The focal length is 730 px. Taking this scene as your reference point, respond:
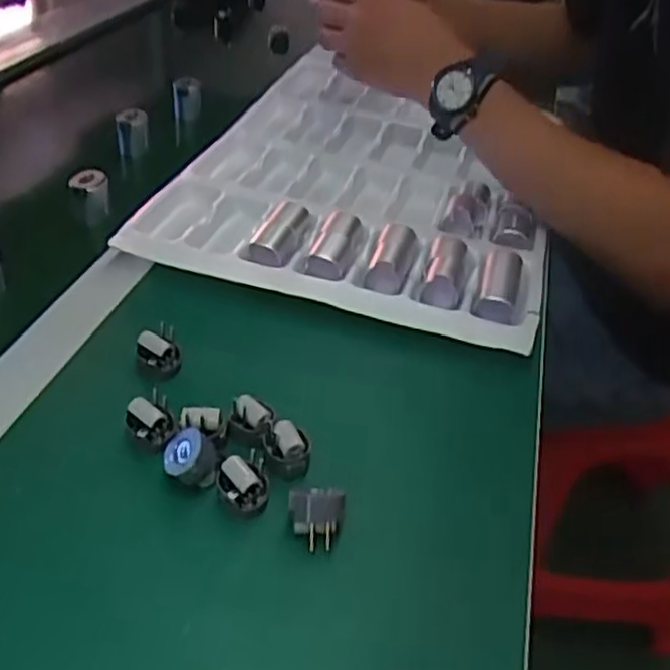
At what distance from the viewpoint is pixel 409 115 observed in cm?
76.0

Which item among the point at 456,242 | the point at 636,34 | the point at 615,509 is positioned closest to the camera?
the point at 456,242

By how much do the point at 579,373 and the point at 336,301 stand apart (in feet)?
1.28

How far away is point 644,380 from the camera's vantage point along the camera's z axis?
806 millimetres

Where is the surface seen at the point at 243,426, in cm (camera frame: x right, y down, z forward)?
(-5.2, 5.2, 41.8)

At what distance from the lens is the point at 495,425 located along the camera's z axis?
470 millimetres

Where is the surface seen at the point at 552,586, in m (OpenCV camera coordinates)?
(0.302, 0.347, 1.018)

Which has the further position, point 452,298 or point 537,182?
point 537,182

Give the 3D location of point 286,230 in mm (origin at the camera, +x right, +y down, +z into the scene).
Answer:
(-37, -79, 557)

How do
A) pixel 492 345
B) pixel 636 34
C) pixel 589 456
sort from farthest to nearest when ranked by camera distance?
pixel 589 456 → pixel 636 34 → pixel 492 345

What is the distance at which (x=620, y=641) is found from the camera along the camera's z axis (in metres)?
1.05

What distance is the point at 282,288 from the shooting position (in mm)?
521

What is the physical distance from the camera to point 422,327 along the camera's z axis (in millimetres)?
502

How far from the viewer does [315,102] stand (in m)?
0.79

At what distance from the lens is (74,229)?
2.000ft

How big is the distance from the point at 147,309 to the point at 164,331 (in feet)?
0.24

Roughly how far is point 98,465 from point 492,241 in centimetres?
35.1

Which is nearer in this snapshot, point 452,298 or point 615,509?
point 452,298

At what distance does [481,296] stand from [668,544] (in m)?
0.93

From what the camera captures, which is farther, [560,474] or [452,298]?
[560,474]

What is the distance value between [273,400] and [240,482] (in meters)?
0.12

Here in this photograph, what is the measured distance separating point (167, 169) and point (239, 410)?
532mm

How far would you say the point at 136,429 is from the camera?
41.0 centimetres
